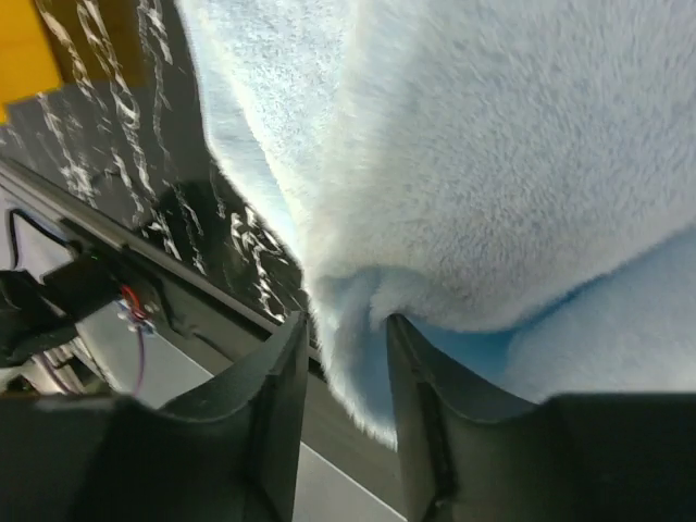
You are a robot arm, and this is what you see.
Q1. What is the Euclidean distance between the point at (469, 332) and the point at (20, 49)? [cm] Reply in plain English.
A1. 36.5 cm or so.

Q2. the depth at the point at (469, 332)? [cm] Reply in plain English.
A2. I'd say 14.7 cm.

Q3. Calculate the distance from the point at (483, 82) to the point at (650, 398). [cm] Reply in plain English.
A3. ~10.8 cm

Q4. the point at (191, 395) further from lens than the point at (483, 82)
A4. No.

